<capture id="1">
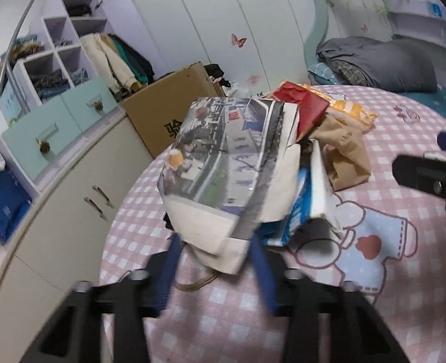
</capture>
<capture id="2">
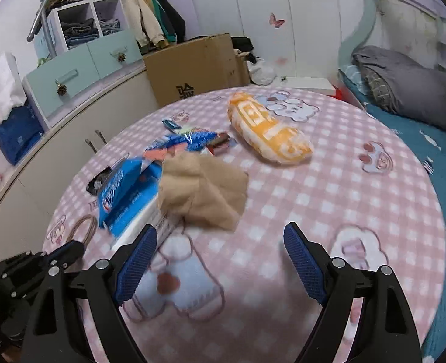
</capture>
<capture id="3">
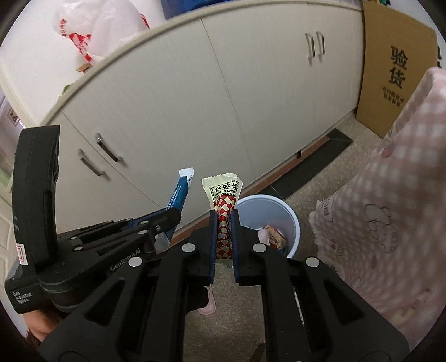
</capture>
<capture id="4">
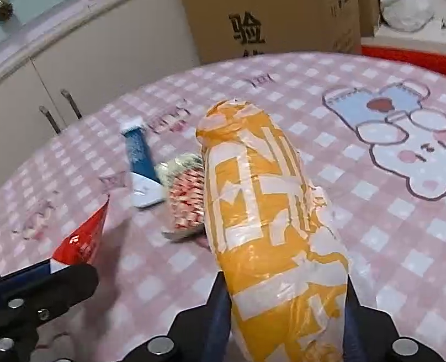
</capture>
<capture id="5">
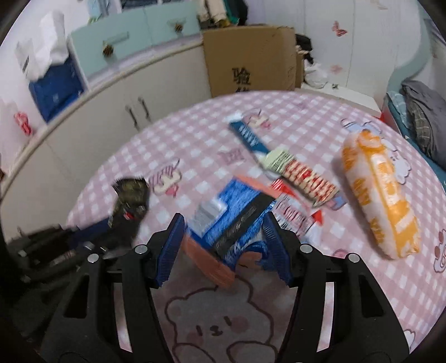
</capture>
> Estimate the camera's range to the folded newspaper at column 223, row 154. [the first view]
Roughly 14.8 cm.
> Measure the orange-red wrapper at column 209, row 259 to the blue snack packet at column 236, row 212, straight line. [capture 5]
Approximately 3.8 cm.
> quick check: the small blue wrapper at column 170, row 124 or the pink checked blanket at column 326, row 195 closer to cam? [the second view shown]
The pink checked blanket, by the look of it.
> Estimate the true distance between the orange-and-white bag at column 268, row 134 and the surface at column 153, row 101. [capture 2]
Looks like 106.2 cm.
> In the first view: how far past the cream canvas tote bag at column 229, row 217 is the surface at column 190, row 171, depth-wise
My estimate is 3.0 cm.
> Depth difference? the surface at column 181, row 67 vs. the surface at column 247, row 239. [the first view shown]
Approximately 126.1 cm.
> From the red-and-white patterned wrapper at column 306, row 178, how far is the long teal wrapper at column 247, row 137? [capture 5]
Just about 8.1 cm.
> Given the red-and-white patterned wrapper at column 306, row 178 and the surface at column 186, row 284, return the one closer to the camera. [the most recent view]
That would be the surface at column 186, row 284.
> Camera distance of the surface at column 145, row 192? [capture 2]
Its depth is about 18.5 cm.
